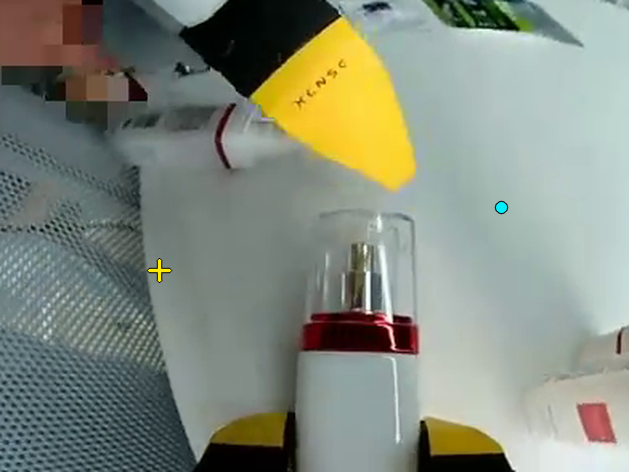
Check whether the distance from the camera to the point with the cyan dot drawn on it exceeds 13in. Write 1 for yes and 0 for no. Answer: 0
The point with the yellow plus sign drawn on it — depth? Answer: Approx. 6.1in
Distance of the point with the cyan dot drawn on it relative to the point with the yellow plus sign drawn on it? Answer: Approx. 6.8in
